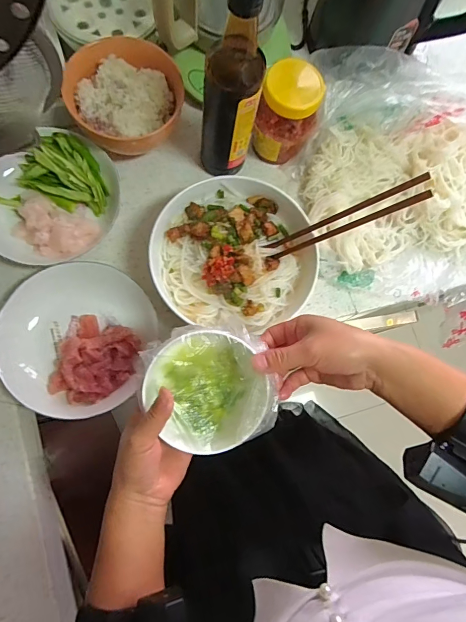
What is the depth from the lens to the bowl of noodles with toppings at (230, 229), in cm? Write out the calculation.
Edge pixels: (148, 254), (319, 254)
Real size parallel to the image plane ≈ 21.0 cm
Size in the image = 319 - 148 = 171 px
Focal length ≈ 390 px
Depth = focal length * real size / size in the image = 390 * 21.0 / 171 = 47.9 cm
